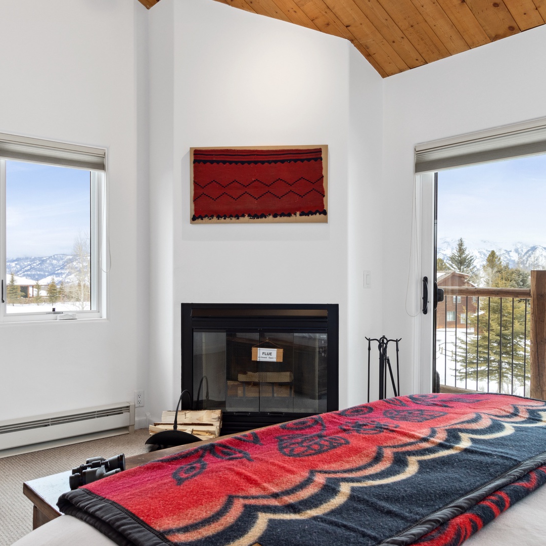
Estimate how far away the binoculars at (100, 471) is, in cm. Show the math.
Endpoints: (69, 478), (124, 457)
Actual span: about 16.2 cm
Apparent span = sqrt((124 - 69)^2 + (478 - 457)^2) = 59 px
Focal length: about 490 px
Distance = focal length * actual span / apparent span = 490 * 16.2 / 59 = 134.5 cm
